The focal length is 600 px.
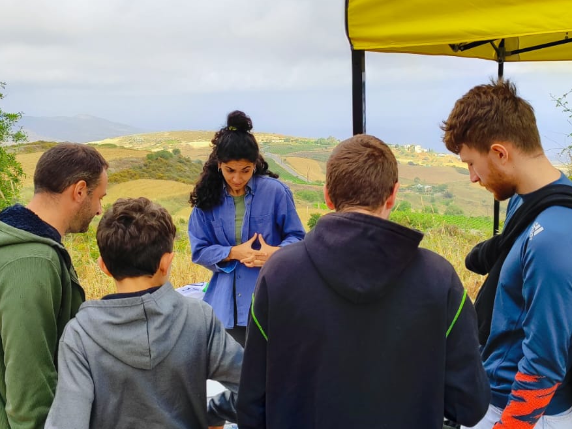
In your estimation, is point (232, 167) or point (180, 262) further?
point (180, 262)

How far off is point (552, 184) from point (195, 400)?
124 centimetres

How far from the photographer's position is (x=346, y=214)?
145 cm

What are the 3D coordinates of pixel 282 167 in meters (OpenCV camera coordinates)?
(-0.02, -0.30, 3.83)

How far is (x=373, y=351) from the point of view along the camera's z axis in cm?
143

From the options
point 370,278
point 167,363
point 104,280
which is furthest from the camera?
point 104,280

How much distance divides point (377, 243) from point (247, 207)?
75.9 inches

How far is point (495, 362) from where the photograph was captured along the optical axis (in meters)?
1.89

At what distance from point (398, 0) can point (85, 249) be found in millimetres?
5794

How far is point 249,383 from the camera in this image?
1.58 m

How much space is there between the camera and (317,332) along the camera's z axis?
144cm

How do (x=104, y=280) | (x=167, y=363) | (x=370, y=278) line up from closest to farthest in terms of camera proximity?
(x=370, y=278) → (x=167, y=363) → (x=104, y=280)

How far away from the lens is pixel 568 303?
165 centimetres

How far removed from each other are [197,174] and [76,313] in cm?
180

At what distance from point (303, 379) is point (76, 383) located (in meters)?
0.60

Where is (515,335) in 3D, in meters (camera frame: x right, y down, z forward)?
(0.71, 0.37, 1.84)

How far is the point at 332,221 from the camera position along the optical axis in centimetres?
146

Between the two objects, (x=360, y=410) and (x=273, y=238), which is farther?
(x=273, y=238)

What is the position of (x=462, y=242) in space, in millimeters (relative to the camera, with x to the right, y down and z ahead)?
(2100, 330, 7103)

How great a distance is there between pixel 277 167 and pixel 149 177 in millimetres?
10105

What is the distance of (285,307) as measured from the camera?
146cm

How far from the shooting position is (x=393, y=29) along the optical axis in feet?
7.45

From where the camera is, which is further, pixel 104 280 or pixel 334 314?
pixel 104 280
